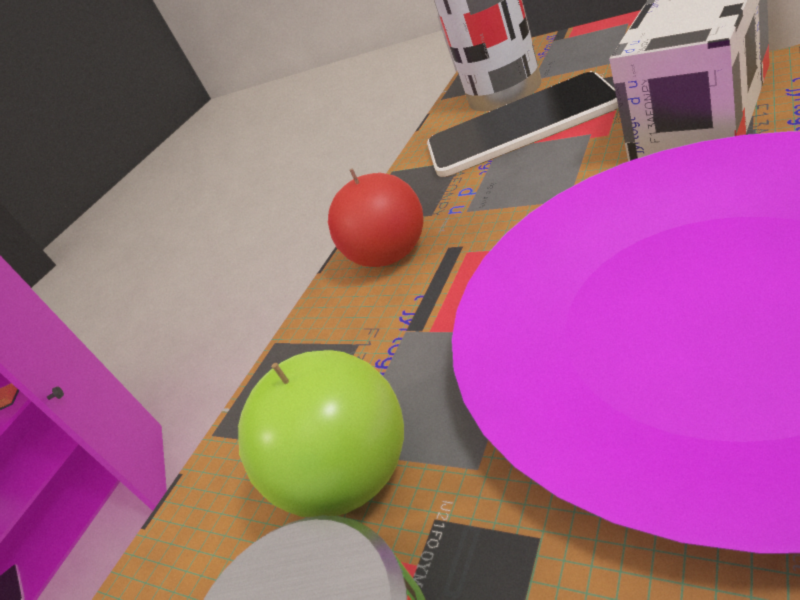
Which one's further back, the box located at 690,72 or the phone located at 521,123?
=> The phone.
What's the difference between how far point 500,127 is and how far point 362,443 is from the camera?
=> 24.7 cm.
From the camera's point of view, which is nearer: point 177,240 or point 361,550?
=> Point 361,550.
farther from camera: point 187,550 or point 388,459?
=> Point 187,550.
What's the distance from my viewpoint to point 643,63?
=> 35.1 cm.
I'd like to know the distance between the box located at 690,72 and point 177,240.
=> 284.6 cm.
